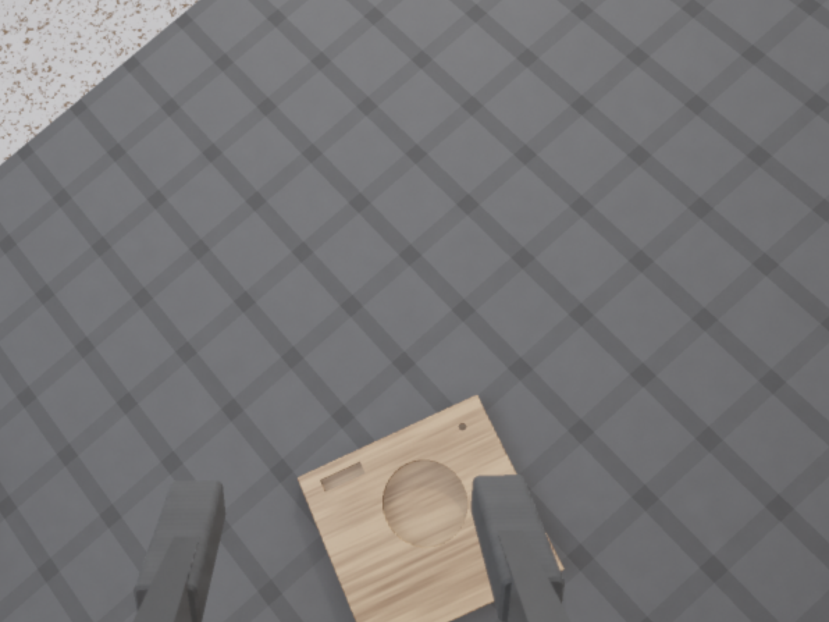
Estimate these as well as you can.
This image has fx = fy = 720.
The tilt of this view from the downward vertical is 15 deg.
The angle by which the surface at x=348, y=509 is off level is 0 deg.
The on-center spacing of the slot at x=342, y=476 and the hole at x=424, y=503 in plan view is 2in.
